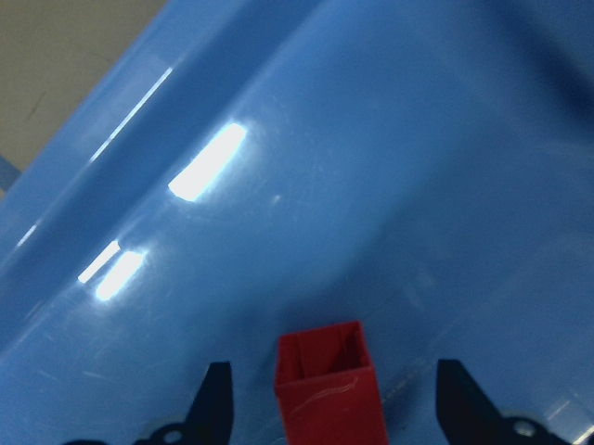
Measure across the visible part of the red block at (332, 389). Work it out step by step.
Physical size ≈ 2.9 cm
Opposite edges: (279, 400), (376, 381)
Size in pixels = √((376 - 279)² + (400 - 381)²) = 99 px
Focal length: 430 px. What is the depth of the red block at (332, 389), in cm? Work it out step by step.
Depth = focal length × physical size / size in pixels = 430 × 2.9 / 99 = 12.6 cm
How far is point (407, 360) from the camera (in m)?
0.16
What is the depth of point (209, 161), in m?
0.14
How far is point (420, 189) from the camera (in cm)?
14.8
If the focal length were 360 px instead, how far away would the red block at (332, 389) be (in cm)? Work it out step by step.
Depth = focal length × physical size / size in pixels = 360 × 2.9 / 99 = 10.5 cm
